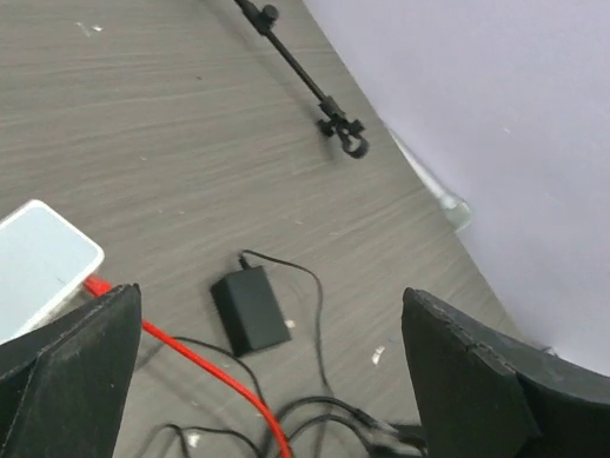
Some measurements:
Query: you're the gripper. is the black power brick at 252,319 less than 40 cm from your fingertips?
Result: Yes
